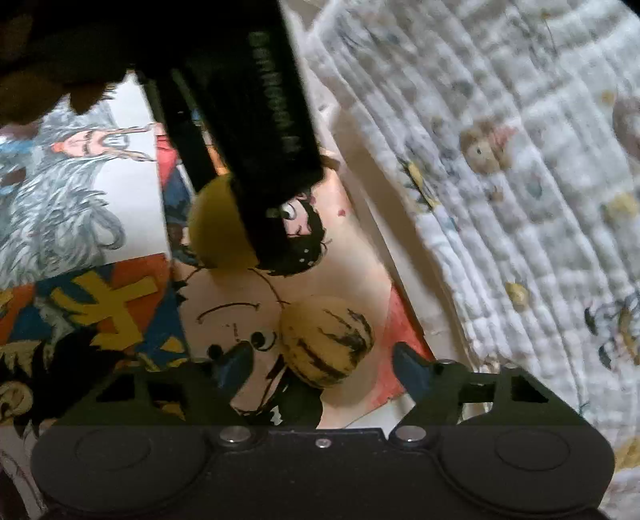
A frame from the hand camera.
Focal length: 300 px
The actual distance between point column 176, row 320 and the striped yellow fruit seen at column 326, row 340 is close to 3.3 inches.
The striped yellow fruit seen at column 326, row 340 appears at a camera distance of 5.8 inches.
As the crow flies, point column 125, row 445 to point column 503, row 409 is 3.4 inches.
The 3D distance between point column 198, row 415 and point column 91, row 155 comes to 8.0 inches.
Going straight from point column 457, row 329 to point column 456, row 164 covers 3.9 inches.
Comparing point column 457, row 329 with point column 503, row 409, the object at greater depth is point column 457, row 329.
